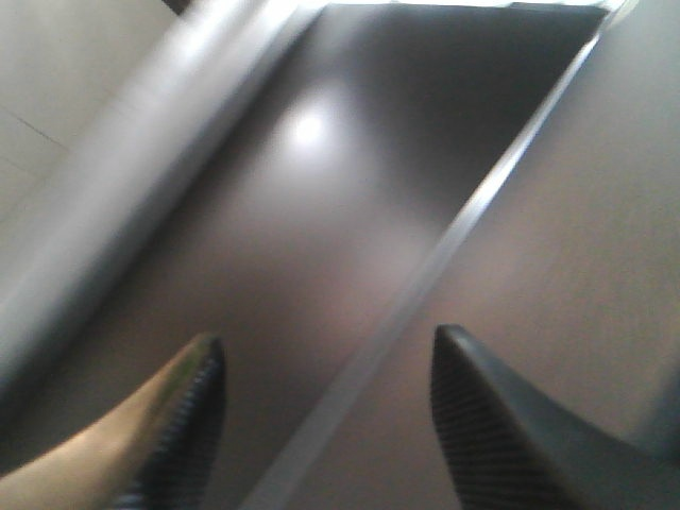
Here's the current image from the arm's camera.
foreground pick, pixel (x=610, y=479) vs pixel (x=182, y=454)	pixel (x=610, y=479)
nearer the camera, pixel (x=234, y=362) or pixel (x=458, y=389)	pixel (x=458, y=389)
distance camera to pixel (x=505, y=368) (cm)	9.6
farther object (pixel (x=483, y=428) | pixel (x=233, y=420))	pixel (x=233, y=420)
